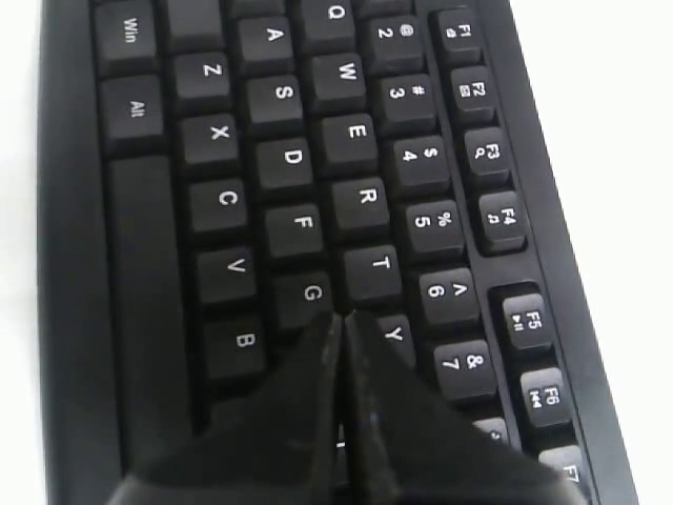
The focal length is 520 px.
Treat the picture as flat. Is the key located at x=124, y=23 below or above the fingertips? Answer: Above
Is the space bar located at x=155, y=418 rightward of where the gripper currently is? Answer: Nope
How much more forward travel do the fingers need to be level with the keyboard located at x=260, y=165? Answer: Roughly 3.8 cm
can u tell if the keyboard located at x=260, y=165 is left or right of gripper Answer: Left
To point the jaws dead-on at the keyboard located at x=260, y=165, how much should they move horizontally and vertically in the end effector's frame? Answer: Left 2.2 cm, up 4.1 cm
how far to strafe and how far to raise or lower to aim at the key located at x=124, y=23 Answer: Left 6.1 cm, up 7.7 cm
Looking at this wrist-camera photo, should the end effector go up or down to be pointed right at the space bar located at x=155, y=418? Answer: Down
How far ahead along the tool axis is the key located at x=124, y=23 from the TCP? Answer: Roughly 6.0 cm
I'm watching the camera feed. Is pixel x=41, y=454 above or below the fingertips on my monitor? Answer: Below
